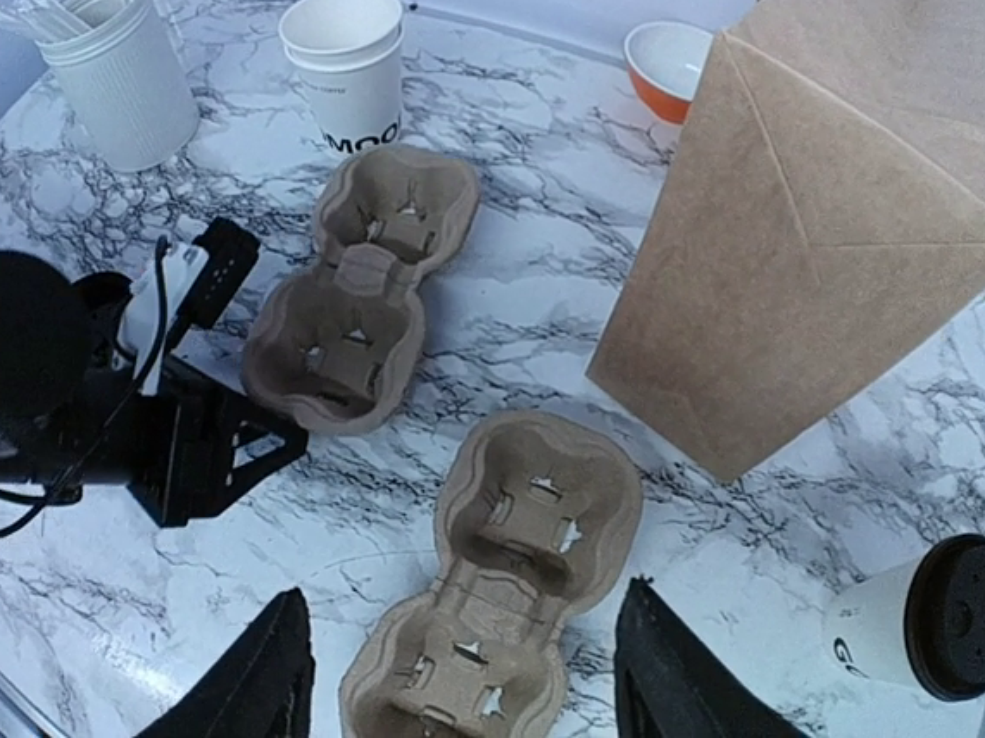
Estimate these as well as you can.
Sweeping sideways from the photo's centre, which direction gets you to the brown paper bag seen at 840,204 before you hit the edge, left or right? Right.
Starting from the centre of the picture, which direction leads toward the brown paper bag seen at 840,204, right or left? Right.
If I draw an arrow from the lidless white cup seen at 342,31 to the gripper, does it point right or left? Right.
